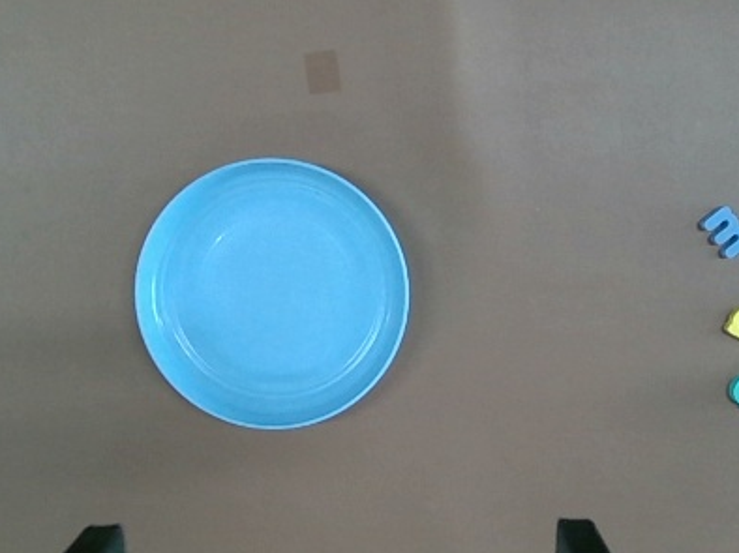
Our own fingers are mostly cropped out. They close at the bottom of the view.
1. Determine the vertical component, in the gripper camera image, of the blue plate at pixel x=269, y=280's offset from the gripper's pointing line.
Around 0.6 inches up, I think.
2. Say whether the arm needs to shift left or right to align with the blue plate.
I'd say left.
3. how far ahead along the gripper direction is the blue plate
Around 15.1 inches to go.
